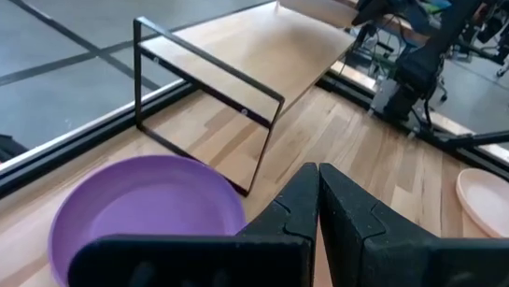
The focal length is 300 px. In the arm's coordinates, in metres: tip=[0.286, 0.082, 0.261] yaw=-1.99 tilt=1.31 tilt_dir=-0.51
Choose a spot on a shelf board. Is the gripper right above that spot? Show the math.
Shelf board: pixel (263, 47)
Spot straight below the gripper: below the image
Error right in the image ≈ -0.024 m
Error up in the image ≈ 0.376 m
Image right, in the arm's axes = (cos(yaw), sin(yaw)) = (cos(-1.99), sin(-1.99)) = (-0.407, -0.913)
Image up, in the arm's axes = (-sin(yaw), cos(yaw)) = (0.913, -0.407)
Move = error right × image right + error up × image up = -0.024 × (-0.407, -0.913) + 0.376 × (0.913, -0.407) = (0.353, -0.131) m
Target = tip + move = (0.286, 0.082) + (0.353, -0.131) = (0.639, -0.049) m
Length of the move = √(0.353² + (-0.131)²) = 0.377 m
Lined up (within 0.02 m)? 0.377 ≥ 0.02, so no
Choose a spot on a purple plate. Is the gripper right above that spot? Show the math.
Purple plate: pixel (141, 215)
Spot straight below the gripper: below the image
Error right in the image ≈ -0.116 m
Error up in the image ≈ 0.150 m
Image right, in the arm's axes = (cos(yaw), sin(yaw)) = (cos(-1.99), sin(-1.99)) = (-0.407, -0.913)
Image up, in the arm's axes = (-sin(yaw), cos(yaw)) = (0.913, -0.407)
Move = error right × image right + error up × image up = -0.116 × (-0.407, -0.913) + 0.150 × (0.913, -0.407) = (0.184, 0.045) m
Target = tip + move = (0.286, 0.082) + (0.184, 0.045) = (0.470, 0.127) m
Length of the move = √(0.184² + 0.045²) = 0.189 m
Lined up (within 0.02 m)? 0.189 ≥ 0.02, so no
